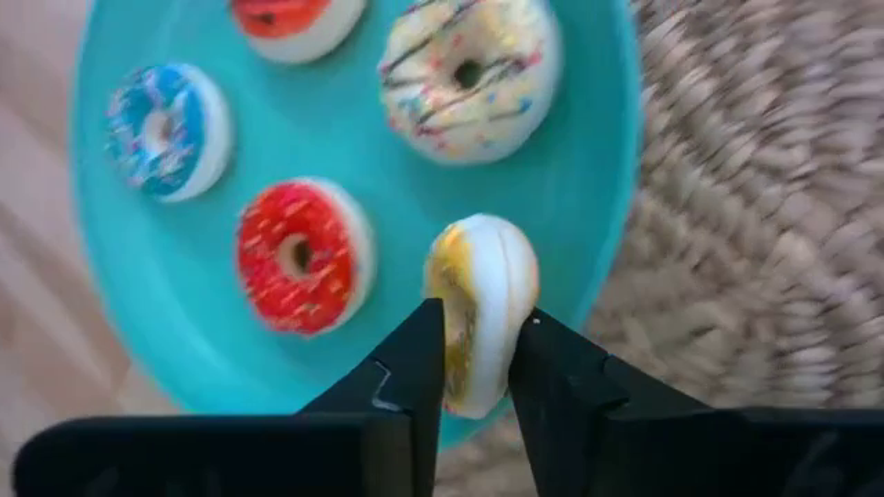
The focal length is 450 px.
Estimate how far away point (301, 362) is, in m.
0.16
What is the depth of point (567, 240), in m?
0.12
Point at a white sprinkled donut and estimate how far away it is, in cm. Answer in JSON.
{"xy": [470, 76], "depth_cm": 11.8}
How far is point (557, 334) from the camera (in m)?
0.09
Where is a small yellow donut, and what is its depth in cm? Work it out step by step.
Location: (478, 298)
Edge pixels: (482, 216), (482, 417)
Size in the image = 417 − 216 = 201 px
Real size ≈ 4.5 cm
Distance = focal length × real size / size in the image = 450 × 4.5 / 201 = 10.1 cm
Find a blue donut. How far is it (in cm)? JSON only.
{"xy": [166, 129], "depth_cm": 15.9}
